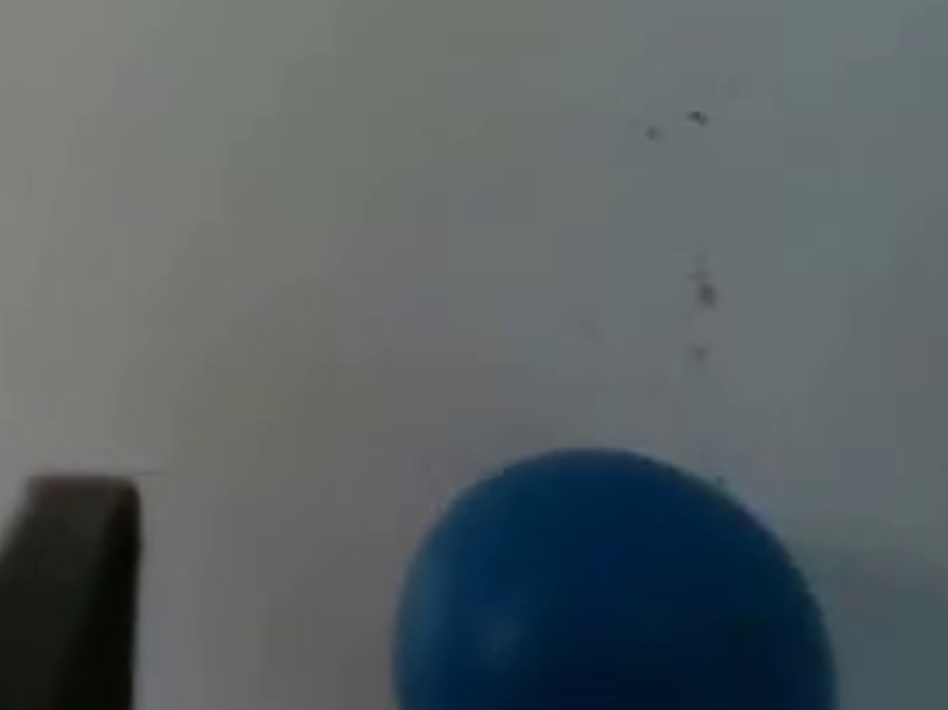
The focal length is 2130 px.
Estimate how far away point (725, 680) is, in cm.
21.1
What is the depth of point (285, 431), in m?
0.247
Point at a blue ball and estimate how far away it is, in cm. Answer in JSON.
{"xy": [610, 631], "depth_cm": 21.1}
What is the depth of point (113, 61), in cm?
25.9
